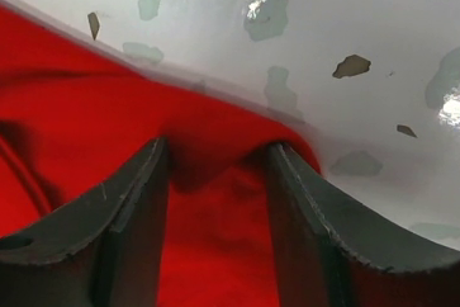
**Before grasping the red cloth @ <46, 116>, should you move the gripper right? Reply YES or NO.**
NO.

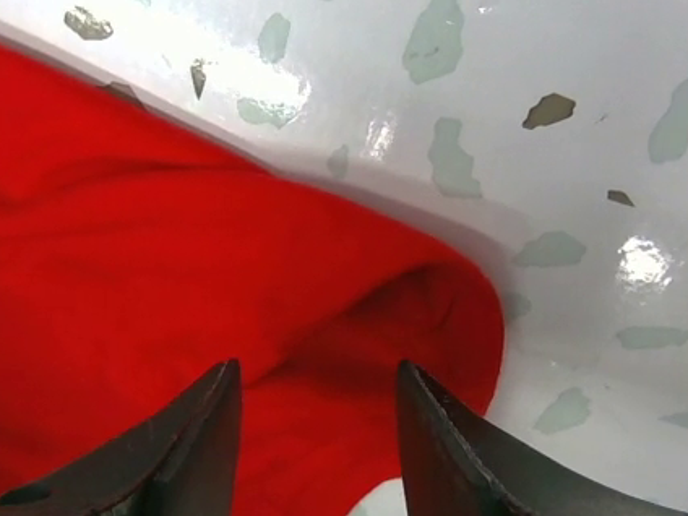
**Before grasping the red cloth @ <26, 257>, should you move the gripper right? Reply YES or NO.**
NO.

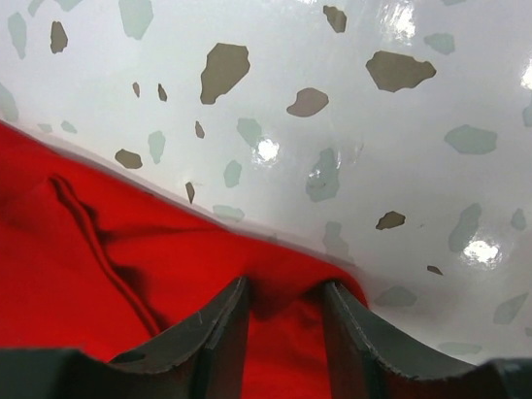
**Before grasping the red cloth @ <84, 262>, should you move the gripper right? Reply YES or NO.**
NO.

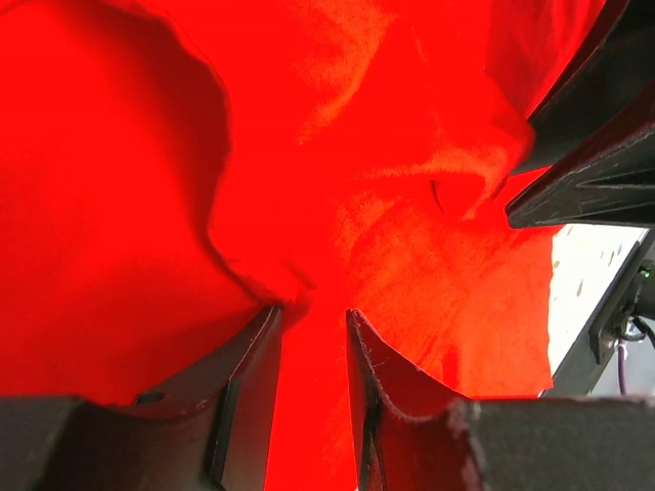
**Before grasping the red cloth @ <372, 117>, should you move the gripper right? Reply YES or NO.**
YES.

